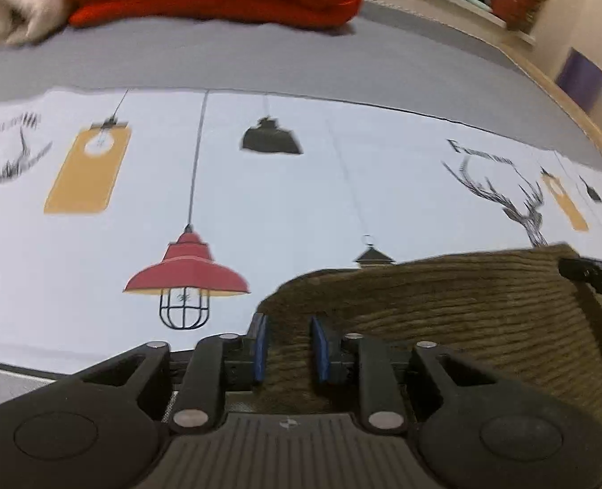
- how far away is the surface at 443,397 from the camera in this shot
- In this image, the depth of the surface at 443,397 is roughly 68 millimetres.
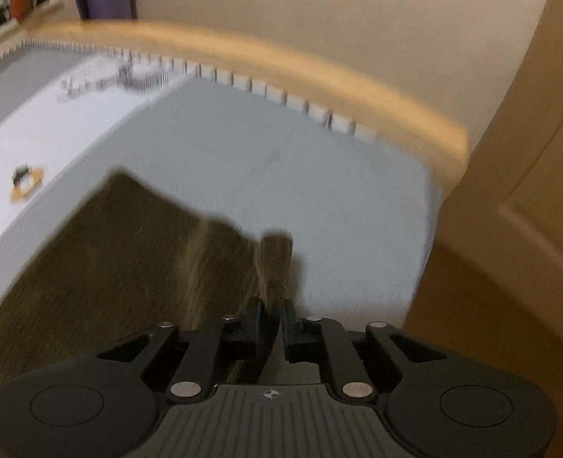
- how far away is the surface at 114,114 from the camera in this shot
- In this image, the depth of the surface at 114,114 is roughly 373 millimetres.
